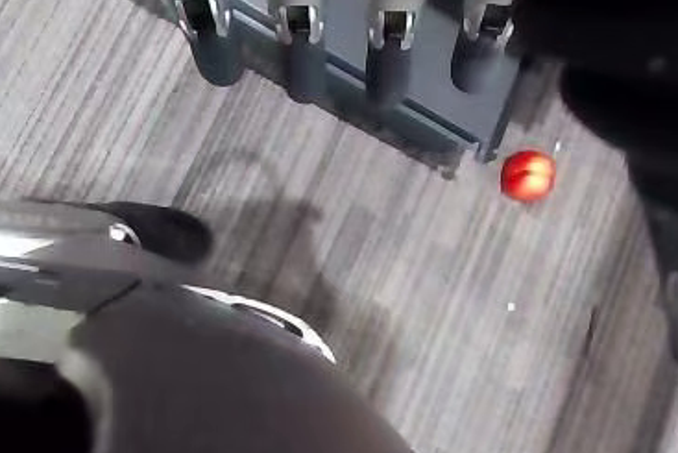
[request] What would you say the width of the small red ball at pixel (x=527, y=172) is?
[reply] around 61 millimeters
